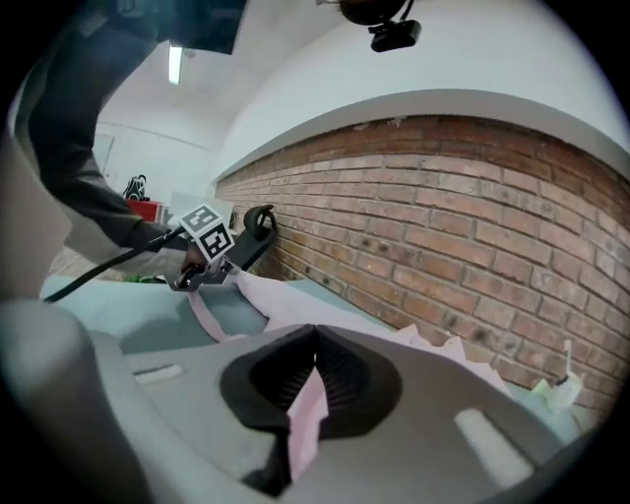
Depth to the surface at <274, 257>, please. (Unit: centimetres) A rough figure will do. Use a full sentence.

The depth of the surface at <274, 257> is 82 centimetres.

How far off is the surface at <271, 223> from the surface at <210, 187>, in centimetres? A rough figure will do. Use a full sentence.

Going straight from the surface at <210, 187> to the surface at <271, 223> covers 313 centimetres.

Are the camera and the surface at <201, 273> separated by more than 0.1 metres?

Yep

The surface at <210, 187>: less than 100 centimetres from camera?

Nope

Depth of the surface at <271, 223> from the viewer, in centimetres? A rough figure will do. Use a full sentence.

The z-distance from the camera to the surface at <271, 223> is 82 centimetres.

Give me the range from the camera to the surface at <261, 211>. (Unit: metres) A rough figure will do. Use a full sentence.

The surface at <261, 211> sits 0.60 metres from the camera.

